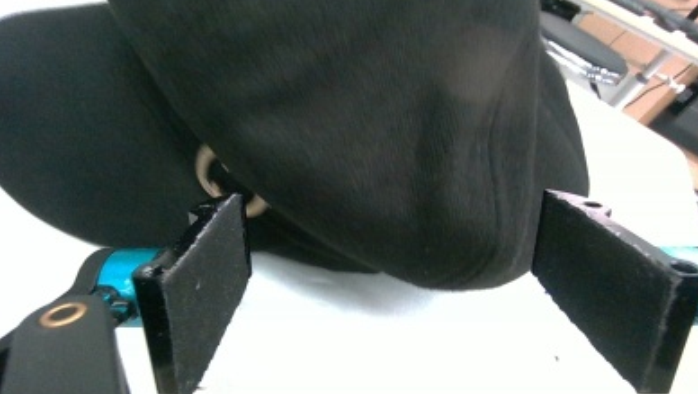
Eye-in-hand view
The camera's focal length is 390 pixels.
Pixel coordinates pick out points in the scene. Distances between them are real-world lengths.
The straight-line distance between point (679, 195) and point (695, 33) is 1368 mm.
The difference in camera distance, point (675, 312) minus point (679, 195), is -296 mm.
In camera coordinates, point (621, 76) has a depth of 973 mm.
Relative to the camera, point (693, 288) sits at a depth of 61 mm.
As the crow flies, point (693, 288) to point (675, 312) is 5 mm.
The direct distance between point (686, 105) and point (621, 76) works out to 1517 mm.
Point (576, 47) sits 956 mm from the camera.
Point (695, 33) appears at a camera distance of 1290 mm.
